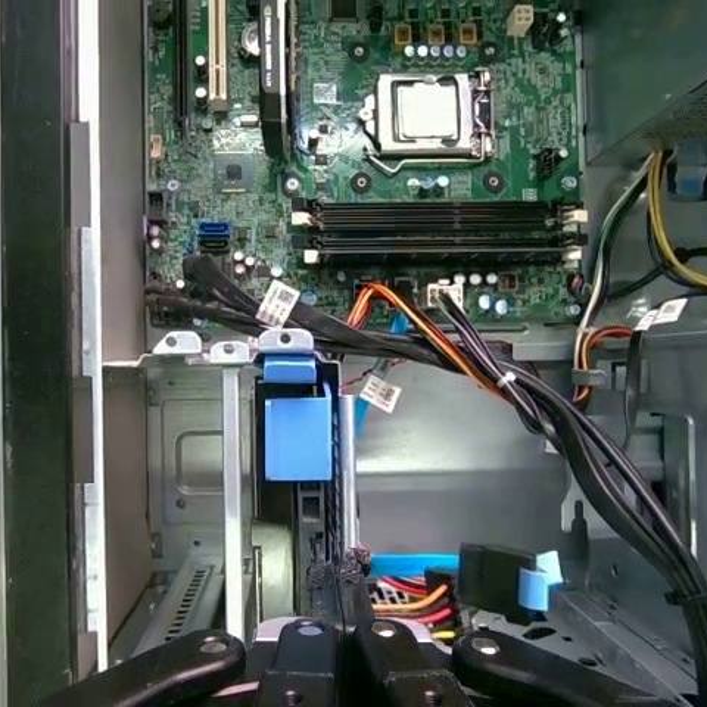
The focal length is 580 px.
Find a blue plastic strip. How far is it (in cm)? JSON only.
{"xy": [279, 368], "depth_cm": 18.2}
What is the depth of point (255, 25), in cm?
32.1
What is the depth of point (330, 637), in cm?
11.2
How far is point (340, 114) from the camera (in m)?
0.33
